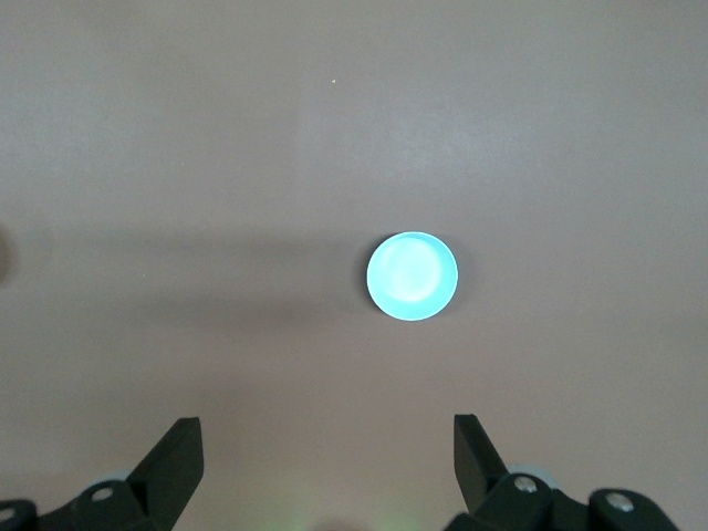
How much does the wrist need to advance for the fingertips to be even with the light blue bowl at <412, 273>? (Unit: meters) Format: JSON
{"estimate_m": 0.433}
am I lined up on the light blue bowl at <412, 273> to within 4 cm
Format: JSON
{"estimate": false}
